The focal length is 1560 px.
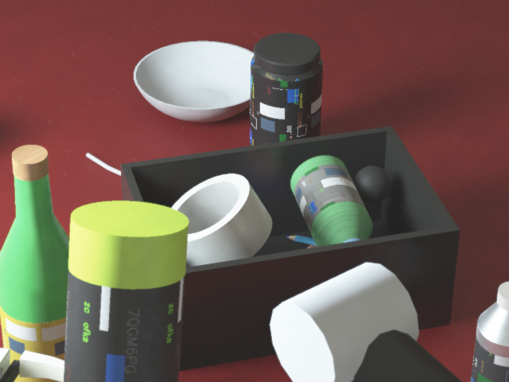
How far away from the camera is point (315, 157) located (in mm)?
1640

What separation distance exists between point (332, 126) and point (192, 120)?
0.174 m

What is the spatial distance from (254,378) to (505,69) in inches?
27.43

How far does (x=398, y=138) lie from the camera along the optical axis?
65.83 inches

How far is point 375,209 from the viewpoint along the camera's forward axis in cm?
173.9

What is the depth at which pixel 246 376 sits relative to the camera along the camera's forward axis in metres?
1.531

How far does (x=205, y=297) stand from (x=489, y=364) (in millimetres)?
276

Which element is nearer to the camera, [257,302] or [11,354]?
[11,354]

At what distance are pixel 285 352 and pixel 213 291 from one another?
46.1cm

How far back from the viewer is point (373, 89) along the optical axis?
1993mm

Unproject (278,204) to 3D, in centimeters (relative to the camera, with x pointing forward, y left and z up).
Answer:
(169.9, -2.6, -1.5)

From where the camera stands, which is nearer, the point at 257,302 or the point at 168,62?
the point at 257,302

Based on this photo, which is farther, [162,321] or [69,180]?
[69,180]

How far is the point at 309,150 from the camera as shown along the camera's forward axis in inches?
65.73

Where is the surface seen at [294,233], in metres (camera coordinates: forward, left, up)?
(1.725, -0.045, -0.047)

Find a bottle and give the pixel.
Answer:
(330, 201)

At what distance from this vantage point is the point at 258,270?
1.493 meters

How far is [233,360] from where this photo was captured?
1548 millimetres
